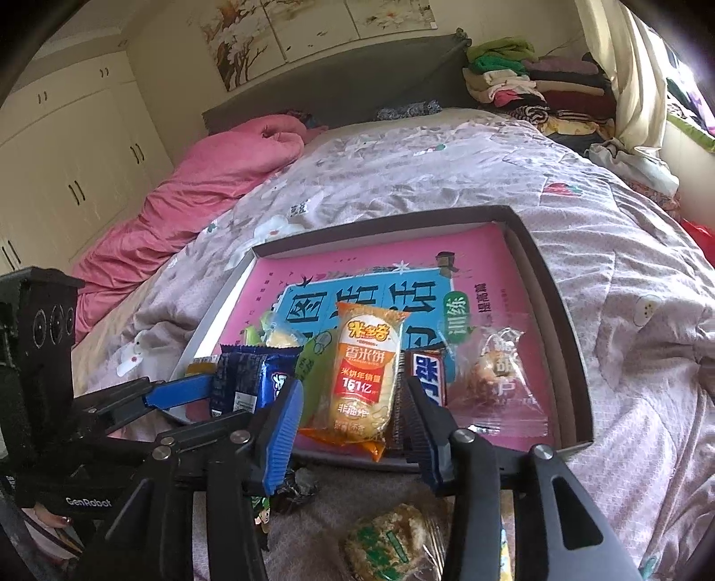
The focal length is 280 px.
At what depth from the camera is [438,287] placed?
0.723 ft

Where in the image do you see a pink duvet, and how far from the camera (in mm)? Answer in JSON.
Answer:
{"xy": [214, 178], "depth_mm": 627}

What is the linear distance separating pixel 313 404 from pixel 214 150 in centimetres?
78.4

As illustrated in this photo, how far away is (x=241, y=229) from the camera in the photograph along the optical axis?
476 millimetres

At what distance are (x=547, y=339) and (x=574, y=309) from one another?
0.121 ft

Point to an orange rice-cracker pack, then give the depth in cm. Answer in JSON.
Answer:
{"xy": [362, 380], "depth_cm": 15.4}

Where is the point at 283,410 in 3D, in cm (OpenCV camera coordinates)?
(-2.6, 3.6, 9.4)

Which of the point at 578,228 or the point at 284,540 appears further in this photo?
the point at 578,228

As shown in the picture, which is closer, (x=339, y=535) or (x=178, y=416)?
(x=339, y=535)

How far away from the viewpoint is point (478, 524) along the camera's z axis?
42 millimetres

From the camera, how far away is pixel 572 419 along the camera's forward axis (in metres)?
0.10

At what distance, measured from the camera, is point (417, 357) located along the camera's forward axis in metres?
0.16

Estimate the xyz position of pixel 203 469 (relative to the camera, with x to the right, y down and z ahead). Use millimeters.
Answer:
(-45, 46, 62)

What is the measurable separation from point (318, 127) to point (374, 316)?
6.482ft

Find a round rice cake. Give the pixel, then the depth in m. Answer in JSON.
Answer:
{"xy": [389, 541], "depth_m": 0.097}

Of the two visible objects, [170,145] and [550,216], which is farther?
[170,145]

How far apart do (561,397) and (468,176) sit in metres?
0.40

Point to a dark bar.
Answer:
(426, 375)

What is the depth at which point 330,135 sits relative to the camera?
1382 mm

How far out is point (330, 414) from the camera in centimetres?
14.1

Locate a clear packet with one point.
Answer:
(496, 380)

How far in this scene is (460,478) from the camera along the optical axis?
0.06 metres
